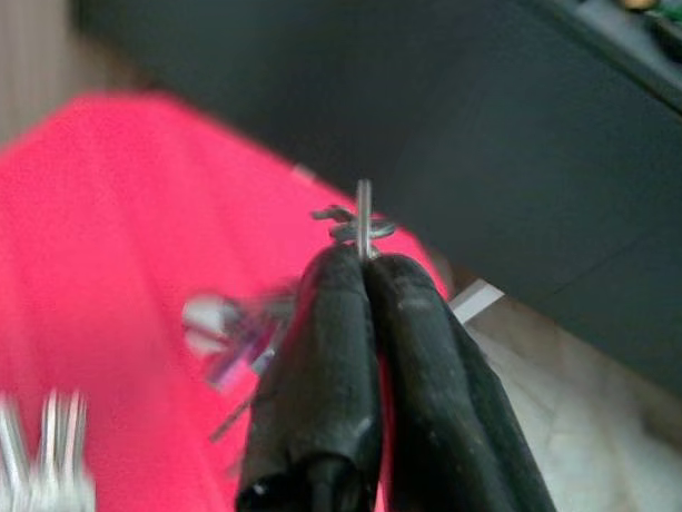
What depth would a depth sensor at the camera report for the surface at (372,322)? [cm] Roughly 6.7 cm.
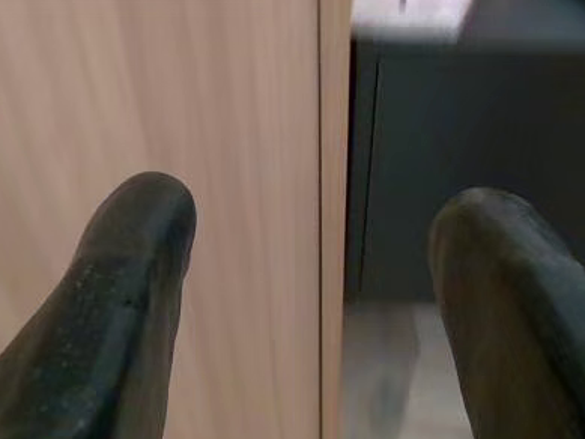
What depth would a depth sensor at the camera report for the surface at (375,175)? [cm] Roughly 62.6 cm.
